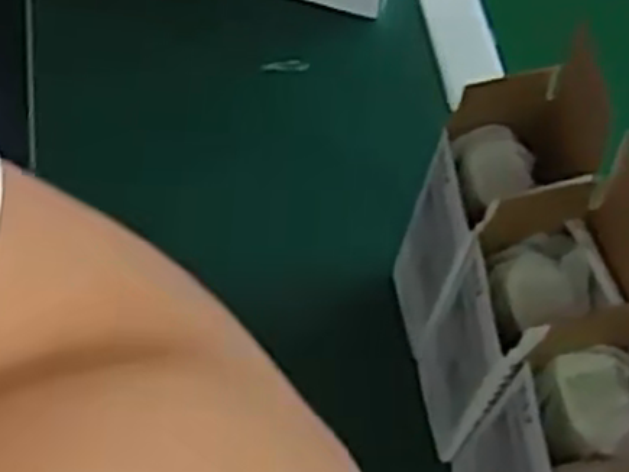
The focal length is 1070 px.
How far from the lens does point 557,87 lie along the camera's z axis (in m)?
0.543

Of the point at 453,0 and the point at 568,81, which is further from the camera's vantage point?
the point at 453,0

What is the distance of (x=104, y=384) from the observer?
0.530ft

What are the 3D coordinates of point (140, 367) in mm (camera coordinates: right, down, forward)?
(-27, 21, 167)

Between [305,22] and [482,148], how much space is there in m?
0.333

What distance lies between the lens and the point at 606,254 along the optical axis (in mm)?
522

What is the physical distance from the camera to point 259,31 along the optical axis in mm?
870

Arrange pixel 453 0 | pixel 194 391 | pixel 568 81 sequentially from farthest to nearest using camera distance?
pixel 453 0 > pixel 568 81 > pixel 194 391

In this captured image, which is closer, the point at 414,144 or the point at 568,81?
the point at 568,81

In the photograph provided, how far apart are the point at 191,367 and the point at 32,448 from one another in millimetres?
32

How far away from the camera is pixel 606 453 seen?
18.80 inches

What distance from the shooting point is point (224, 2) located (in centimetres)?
84.8

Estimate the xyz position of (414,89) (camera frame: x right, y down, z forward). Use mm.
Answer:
(81, -121, 889)

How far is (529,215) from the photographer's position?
1.693ft

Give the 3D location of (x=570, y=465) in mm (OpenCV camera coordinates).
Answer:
(108, 98, 486)

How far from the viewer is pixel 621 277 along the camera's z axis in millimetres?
517

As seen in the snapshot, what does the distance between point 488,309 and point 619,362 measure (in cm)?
6.1

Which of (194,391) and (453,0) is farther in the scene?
(453,0)

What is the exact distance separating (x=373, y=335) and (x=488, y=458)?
155 millimetres

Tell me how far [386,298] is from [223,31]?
0.305m

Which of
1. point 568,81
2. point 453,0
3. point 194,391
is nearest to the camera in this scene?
point 194,391

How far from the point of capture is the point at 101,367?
0.163 m
